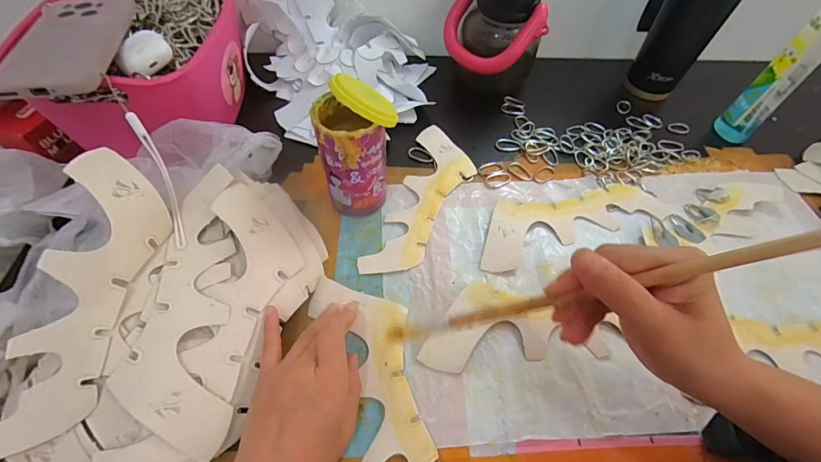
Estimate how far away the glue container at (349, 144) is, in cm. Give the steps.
Edge pixels: (361, 81), (340, 212)
True size ≈ 13.2 cm
Size in pixels = sqrt((361 - 340)^2 + (212 - 81)^2) = 133 px
Focal length ≈ 370 px
Distance = focal length * true size / size in pixels = 370 * 13.2 / 133 = 36.7 cm
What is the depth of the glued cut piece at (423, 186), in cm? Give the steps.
Edge pixels: (437, 126), (365, 274)
True size ≈ 18.9 cm
Size in pixels = sqrt((437 - 365)^2 + (274 - 126)^2) = 165 px
Distance = focal length * true size / size in pixels = 370 * 18.9 / 165 = 42.4 cm
